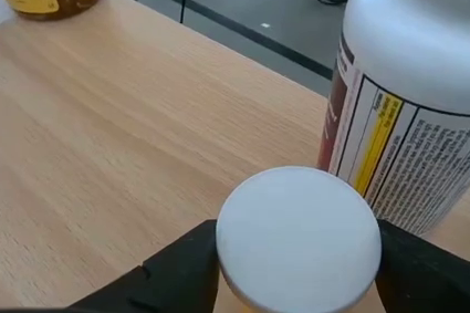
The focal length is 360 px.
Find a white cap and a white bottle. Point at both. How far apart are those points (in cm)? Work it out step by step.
White cap: at (298, 235), depth ≈ 9.4 cm
White bottle: at (460, 45), depth ≈ 8.8 cm
Gap across the image ≈ 6.2 cm
Depth gap = 9.4 − 8.8 = 0.6 cm
Distance = √(gap across the image² + depth gap²) = √(6.2² + 0.6²) = 6.2 cm
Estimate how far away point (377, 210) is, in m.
0.147
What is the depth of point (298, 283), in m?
0.087
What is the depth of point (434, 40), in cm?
9.0
